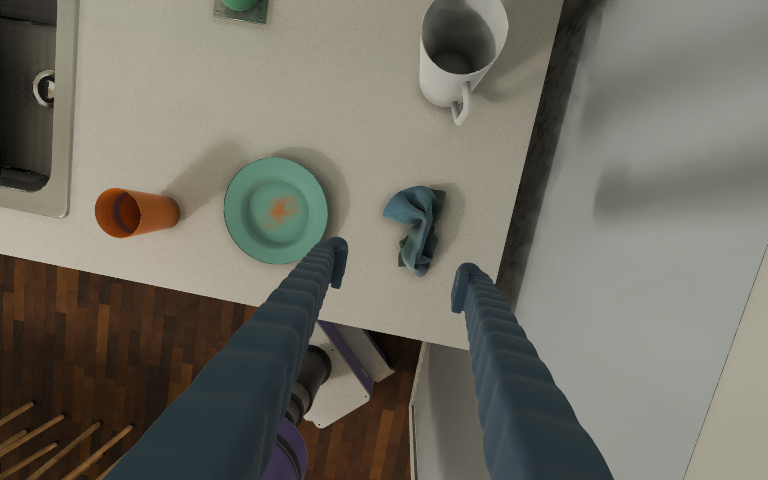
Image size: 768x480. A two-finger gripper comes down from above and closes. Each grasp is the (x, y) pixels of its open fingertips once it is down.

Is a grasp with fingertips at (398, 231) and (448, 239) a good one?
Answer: Yes

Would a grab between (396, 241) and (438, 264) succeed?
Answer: Yes

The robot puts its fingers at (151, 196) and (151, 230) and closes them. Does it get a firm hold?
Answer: No

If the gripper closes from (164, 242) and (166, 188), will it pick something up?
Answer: No

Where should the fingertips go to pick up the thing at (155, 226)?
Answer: [[150, 184], [152, 240]]

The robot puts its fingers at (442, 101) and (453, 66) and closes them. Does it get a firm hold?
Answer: Yes

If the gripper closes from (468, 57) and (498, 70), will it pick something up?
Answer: No

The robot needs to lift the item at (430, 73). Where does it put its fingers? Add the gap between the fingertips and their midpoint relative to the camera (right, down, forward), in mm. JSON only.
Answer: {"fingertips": [[415, 74], [476, 96]], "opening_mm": 84, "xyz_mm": [80, -198, 369]}

